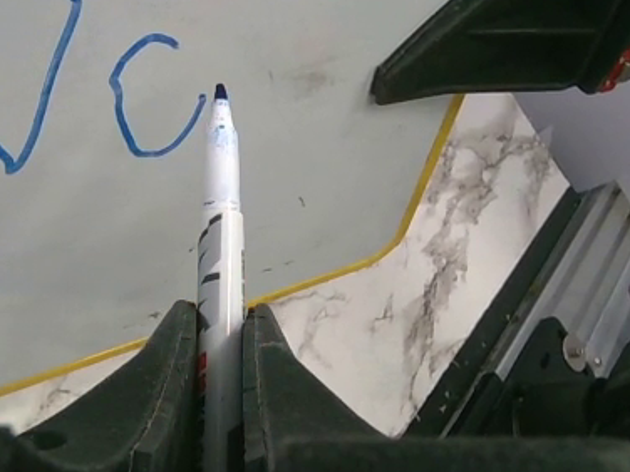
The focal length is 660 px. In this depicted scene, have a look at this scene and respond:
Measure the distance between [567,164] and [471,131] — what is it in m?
0.187

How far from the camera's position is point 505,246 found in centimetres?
54.9

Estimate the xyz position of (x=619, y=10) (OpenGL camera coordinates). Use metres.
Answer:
(0.102, 0.076, -0.231)

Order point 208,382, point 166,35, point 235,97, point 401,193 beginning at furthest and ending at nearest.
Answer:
point 401,193 → point 235,97 → point 166,35 → point 208,382

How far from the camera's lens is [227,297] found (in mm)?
131

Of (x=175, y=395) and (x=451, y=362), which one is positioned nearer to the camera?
(x=175, y=395)

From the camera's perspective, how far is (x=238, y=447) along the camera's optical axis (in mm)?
114

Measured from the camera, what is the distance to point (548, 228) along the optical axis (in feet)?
1.998

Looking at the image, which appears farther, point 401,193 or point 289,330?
point 289,330

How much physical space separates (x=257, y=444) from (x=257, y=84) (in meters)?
0.148

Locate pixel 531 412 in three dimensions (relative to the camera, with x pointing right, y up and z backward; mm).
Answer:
(148, -122, -464)

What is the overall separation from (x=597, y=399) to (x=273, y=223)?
0.880 feet

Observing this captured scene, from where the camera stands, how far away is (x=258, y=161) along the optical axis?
0.231 metres

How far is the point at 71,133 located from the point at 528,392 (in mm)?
397

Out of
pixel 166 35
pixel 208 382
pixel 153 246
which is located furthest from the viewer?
pixel 153 246

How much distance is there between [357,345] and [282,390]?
324mm

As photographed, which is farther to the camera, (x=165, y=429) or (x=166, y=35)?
(x=166, y=35)

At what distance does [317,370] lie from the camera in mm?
389

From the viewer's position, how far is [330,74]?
21.9 cm

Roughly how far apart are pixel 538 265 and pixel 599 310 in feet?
0.253

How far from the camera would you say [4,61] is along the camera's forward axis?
0.152 meters

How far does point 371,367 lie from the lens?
16.39 inches

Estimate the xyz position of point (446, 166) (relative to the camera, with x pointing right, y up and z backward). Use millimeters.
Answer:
(102, 55, -528)
